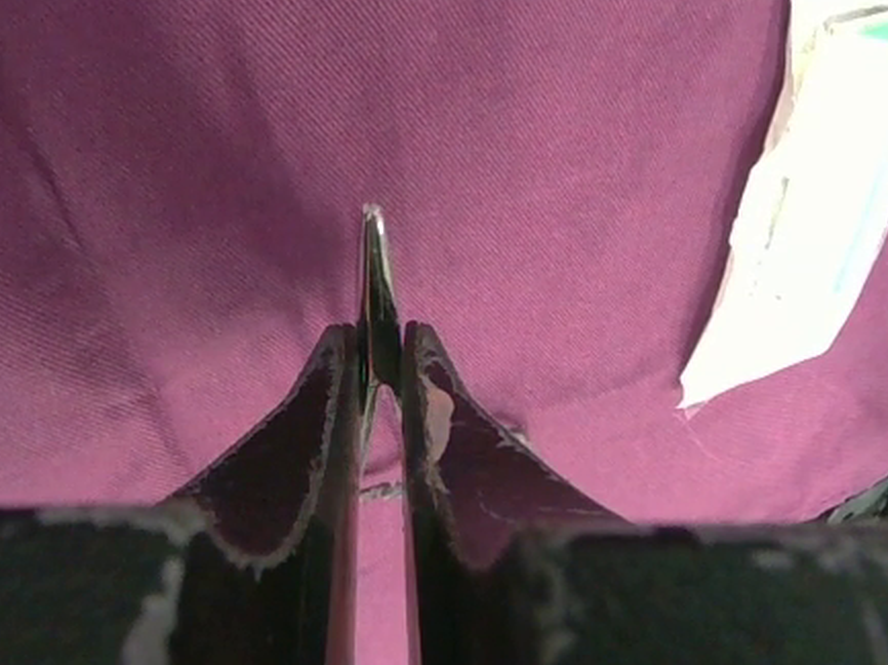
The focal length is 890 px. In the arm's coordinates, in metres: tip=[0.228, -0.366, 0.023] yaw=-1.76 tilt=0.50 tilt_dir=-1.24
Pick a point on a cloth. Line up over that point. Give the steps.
Cloth: pixel (5, 17)
Where the gripper would land: (355, 305)
Error right in the image ≈ -0.043 m
Error up in the image ≈ 0.064 m
Image right, in the arm's axes = (cos(yaw), sin(yaw)) = (cos(-1.76), sin(-1.76)) = (-0.188, -0.982)
Image up, in the arm's axes = (-sin(yaw), cos(yaw)) = (0.982, -0.188)
Move = error right × image right + error up × image up = -0.043 × (-0.188, -0.982) + 0.064 × (0.982, -0.188) = (0.071, 0.030) m
Goal = tip + move = (0.228, -0.366) + (0.071, 0.030) = (0.299, -0.336) m
Distance to move = √(0.071² + 0.030²) = 0.077 m
Lined up before moving (within 0.02 m)? 0.077 ≥ 0.02, so no
